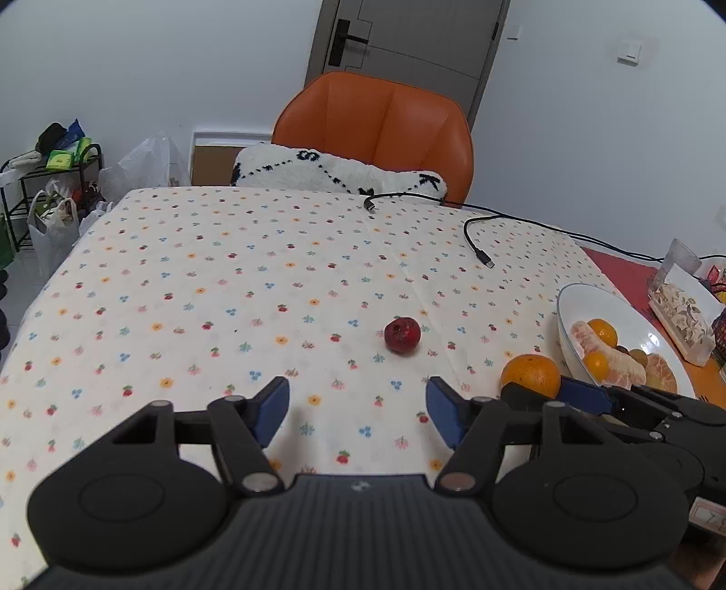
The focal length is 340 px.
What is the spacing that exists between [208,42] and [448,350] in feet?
5.209

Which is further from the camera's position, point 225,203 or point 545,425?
point 225,203

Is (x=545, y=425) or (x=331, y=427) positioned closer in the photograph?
(x=545, y=425)

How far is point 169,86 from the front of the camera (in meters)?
1.112

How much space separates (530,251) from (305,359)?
0.374 m

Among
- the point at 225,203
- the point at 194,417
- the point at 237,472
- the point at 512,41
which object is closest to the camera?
the point at 237,472

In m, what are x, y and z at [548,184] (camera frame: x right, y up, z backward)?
(0.729, 0.461, -1.103)

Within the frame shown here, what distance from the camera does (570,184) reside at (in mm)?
999

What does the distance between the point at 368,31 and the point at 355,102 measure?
0.845 metres

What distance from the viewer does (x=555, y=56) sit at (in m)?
0.927

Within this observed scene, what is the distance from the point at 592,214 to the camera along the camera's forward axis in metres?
0.917

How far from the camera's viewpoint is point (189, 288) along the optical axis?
0.775 feet

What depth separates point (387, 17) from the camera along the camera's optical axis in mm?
1114

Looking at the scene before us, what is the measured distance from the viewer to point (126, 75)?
990 millimetres

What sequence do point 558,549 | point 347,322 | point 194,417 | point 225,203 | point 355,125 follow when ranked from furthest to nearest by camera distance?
point 355,125 > point 225,203 > point 347,322 > point 194,417 > point 558,549

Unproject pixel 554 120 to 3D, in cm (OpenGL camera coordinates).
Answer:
(76.1, 71.8, -102.1)

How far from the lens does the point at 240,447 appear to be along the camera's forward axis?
0.072 m

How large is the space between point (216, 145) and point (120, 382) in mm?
1445

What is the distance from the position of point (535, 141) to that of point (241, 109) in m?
1.291

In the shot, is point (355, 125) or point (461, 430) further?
point (355, 125)

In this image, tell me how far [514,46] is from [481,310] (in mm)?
1616

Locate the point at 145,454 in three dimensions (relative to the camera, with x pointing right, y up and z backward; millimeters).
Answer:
(-49, -34, -60)

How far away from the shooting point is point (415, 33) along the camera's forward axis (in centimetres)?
118.6
